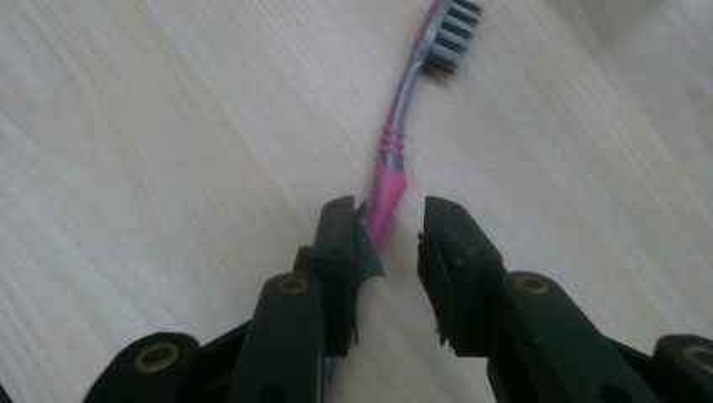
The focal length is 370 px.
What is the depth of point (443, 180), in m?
0.131
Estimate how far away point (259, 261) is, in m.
0.127
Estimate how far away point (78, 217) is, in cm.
12.5
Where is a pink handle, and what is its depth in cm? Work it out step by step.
Position in the image: (389, 188)
Endpoints: (376, 247), (393, 170)
Apparent size = sqrt((393 - 376)^2 + (247 - 170)^2) = 79 px
Actual size: about 2.8 cm
Distance = focal length * actual size / apparent size = 370 * 2.8 / 79 = 13.1 cm
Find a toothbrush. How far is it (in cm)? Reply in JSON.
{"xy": [451, 19], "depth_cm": 12.9}
